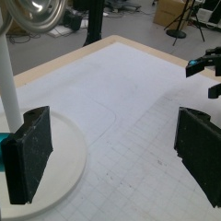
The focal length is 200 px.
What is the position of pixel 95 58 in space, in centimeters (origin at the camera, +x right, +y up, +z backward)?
(-4.7, 15.6, -60.0)

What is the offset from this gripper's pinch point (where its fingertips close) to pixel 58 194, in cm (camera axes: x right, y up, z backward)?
(-7.1, -10.7, -15.2)

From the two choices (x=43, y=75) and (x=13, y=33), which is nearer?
(x=43, y=75)

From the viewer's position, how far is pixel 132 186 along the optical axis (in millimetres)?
305

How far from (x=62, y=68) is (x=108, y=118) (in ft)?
0.712

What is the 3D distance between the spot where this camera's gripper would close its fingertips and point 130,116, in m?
0.315

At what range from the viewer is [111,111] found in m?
0.428

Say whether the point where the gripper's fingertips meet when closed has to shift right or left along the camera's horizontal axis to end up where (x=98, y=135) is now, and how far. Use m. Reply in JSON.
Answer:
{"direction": "left", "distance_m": 0.024}

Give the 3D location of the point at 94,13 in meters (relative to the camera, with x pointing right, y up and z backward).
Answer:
(-0.114, 0.680, -1.389)

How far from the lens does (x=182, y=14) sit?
8.650ft

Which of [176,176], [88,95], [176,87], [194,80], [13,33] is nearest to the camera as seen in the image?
[176,176]

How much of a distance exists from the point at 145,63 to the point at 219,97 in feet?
0.730

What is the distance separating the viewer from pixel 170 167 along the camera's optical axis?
0.344 meters

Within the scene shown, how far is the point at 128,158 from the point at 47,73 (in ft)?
1.011

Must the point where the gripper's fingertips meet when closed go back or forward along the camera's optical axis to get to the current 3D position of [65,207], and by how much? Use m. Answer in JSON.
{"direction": "forward", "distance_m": 0.151}

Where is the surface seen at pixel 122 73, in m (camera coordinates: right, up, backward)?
(0.033, 0.103, -0.556)

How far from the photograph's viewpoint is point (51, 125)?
35.9 cm

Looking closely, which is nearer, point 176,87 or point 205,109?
point 205,109

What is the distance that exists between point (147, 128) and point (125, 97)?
103mm

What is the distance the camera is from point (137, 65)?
60.6 centimetres

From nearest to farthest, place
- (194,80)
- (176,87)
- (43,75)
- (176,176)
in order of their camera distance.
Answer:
(176,176), (43,75), (176,87), (194,80)

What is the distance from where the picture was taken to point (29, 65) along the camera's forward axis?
5.505 feet

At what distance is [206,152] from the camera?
0.273ft

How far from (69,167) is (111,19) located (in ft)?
9.806

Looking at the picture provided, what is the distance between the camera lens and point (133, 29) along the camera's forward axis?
271.7 cm

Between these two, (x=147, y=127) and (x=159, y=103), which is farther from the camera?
(x=159, y=103)

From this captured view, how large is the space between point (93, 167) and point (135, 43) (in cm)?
58.6
